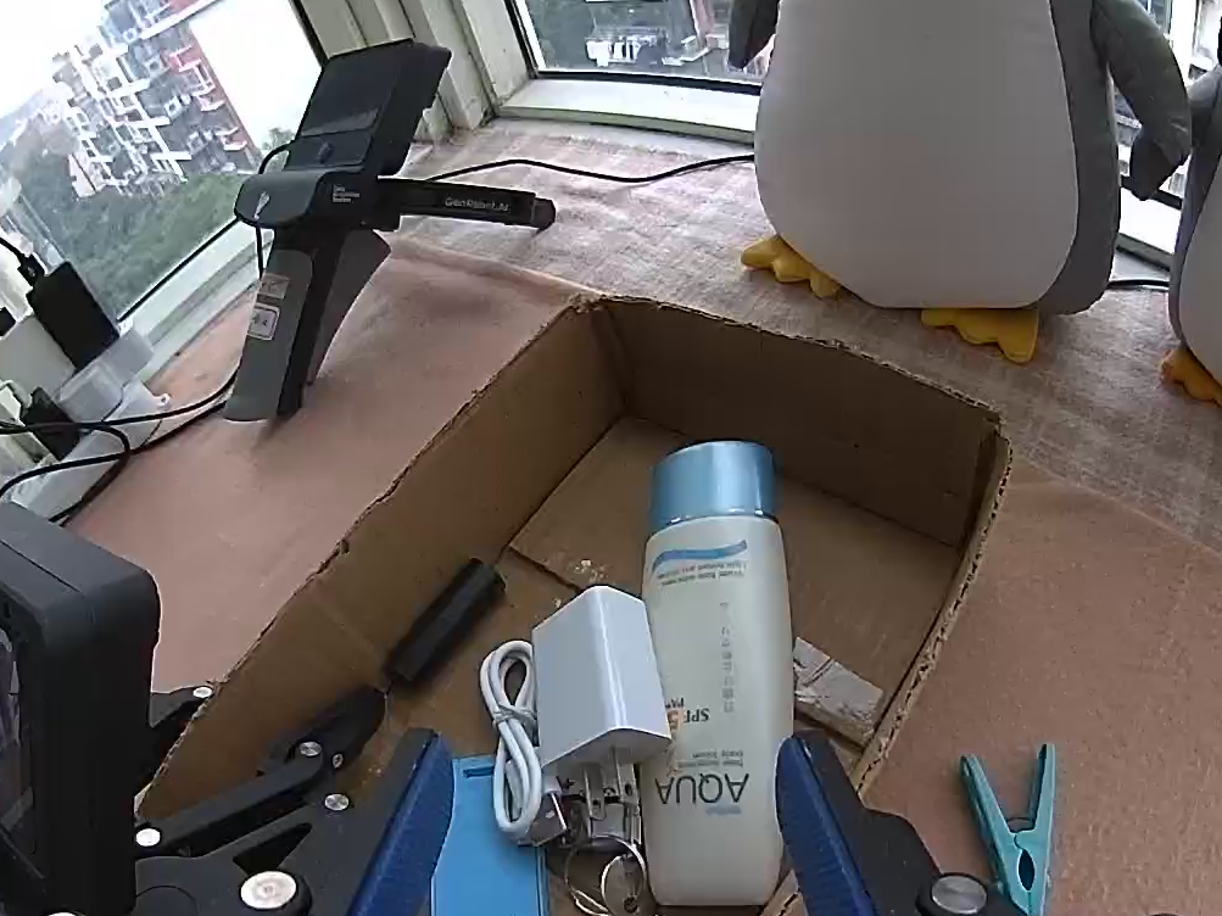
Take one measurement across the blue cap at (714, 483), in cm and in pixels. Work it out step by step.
Physical span ≈ 4.1 cm
Opposite edges: (650, 492), (774, 475)
Span in pixels = √((774 − 650)² + (492 − 475)²) = 125 px
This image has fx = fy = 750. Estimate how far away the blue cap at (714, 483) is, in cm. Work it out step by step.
Distance = focal length × physical span / span in pixels = 750 × 4.1 / 125 = 24.6 cm
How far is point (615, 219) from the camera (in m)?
0.419
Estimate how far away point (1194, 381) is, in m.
0.256
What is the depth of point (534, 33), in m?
0.506
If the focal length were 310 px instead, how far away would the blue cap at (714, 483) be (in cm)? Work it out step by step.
Distance = focal length × physical span / span in pixels = 310 × 4.1 / 125 = 10.2 cm
